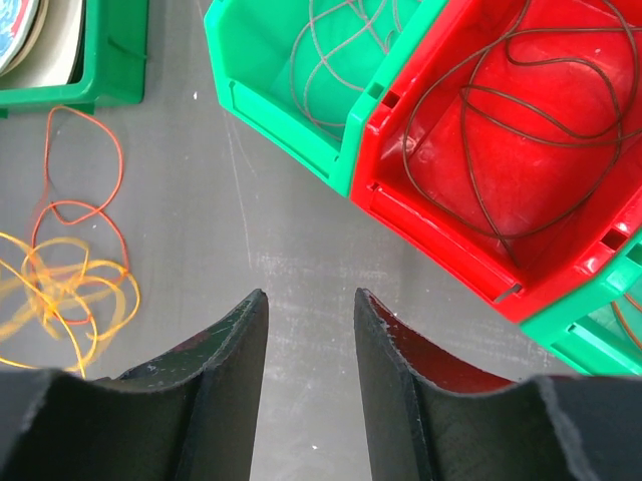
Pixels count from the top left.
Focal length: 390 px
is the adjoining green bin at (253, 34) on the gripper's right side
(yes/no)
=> no
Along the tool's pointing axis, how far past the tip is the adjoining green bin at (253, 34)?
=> 7.3 inches
